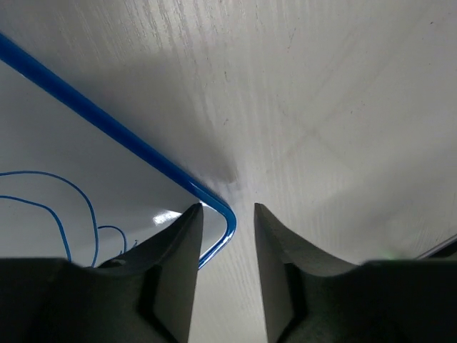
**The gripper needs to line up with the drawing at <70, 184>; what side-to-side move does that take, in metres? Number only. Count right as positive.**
-0.069

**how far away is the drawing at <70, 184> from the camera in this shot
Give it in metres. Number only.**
0.123

